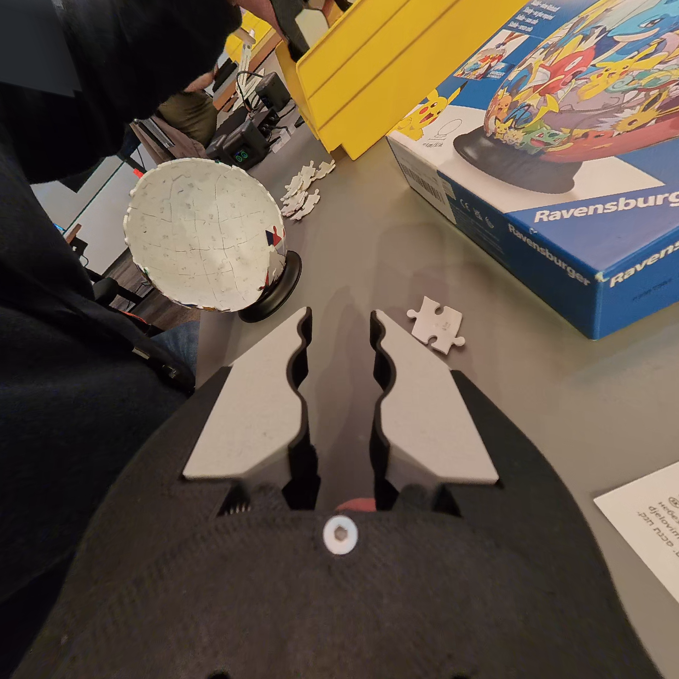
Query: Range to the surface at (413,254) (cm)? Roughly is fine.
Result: 21
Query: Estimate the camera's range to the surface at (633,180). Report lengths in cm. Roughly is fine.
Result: 10
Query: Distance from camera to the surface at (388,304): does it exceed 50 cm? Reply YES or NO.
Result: NO
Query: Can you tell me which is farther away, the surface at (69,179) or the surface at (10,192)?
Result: surface at (69,179)
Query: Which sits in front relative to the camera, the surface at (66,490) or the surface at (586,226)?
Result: surface at (586,226)
